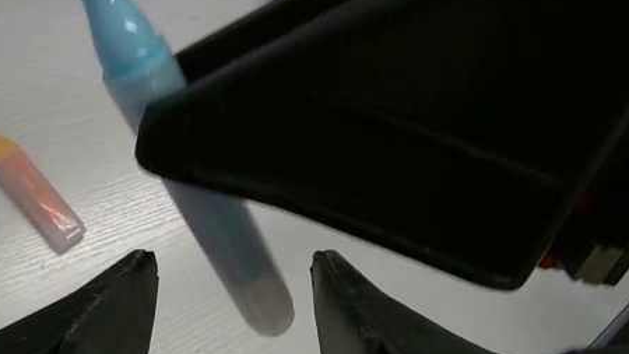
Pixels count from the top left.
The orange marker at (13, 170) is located 10 inches from the end effector's fingertips.
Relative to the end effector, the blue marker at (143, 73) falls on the left.
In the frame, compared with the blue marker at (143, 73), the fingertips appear lower.
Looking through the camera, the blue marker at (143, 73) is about 4 inches away.
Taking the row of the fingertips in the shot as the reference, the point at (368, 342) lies below it.
